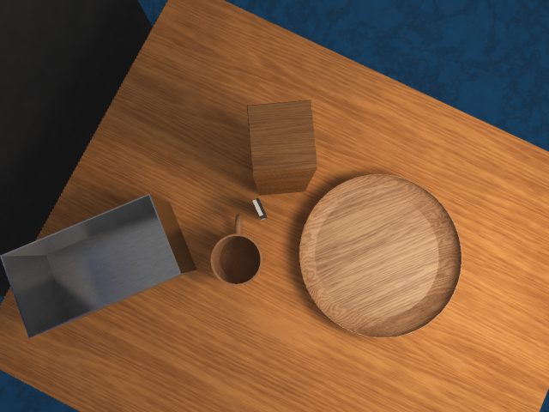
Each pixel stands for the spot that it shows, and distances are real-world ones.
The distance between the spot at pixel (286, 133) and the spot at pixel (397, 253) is 339 millimetres.
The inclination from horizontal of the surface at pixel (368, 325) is 31 deg.
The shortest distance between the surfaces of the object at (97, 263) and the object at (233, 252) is 38 millimetres.
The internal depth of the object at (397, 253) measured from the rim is 26 millimetres.
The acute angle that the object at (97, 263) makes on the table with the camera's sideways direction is 23 deg.
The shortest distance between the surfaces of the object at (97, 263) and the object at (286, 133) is 153 millimetres.
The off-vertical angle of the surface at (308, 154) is 90 deg.
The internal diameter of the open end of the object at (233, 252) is 76 millimetres.
